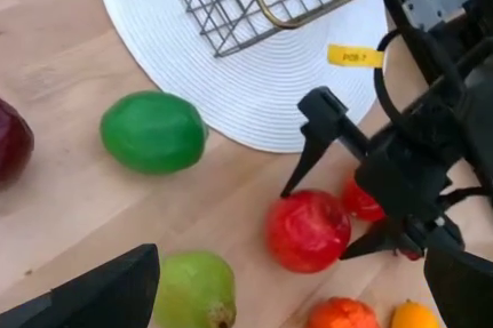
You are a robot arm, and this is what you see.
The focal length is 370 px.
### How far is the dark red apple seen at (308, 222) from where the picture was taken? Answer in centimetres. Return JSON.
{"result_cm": 33.0}

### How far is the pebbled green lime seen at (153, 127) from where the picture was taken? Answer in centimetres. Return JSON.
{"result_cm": 28.3}

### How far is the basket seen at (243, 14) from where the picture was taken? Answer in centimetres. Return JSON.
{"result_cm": 39.1}

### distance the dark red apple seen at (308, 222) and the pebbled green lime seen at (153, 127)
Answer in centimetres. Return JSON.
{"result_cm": 15.3}

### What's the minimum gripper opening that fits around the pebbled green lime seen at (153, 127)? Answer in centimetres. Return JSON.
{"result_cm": 8.2}

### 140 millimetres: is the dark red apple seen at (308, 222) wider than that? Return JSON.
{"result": false}

